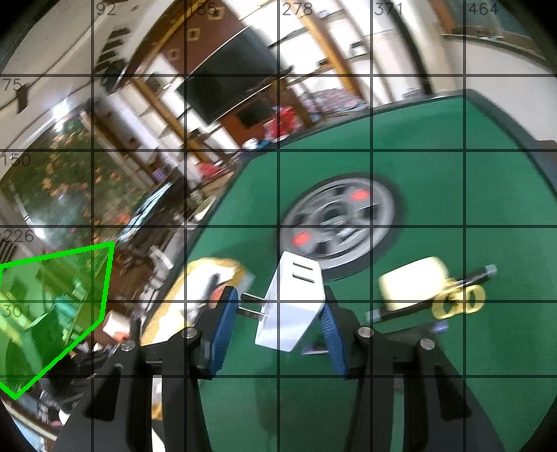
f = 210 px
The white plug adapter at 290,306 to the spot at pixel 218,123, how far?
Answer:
About 2.8 m.
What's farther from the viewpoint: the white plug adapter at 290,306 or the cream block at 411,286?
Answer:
The cream block.
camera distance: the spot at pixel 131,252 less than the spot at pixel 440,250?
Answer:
No.
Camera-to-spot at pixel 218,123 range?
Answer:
About 2.4 m.
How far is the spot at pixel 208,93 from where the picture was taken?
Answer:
About 2.0 m.
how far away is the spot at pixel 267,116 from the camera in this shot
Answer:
About 2.2 m.
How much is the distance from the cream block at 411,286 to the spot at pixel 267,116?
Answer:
About 2.4 m.
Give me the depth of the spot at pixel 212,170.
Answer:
About 2.7 m.
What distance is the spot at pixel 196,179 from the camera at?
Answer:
About 3.0 m.
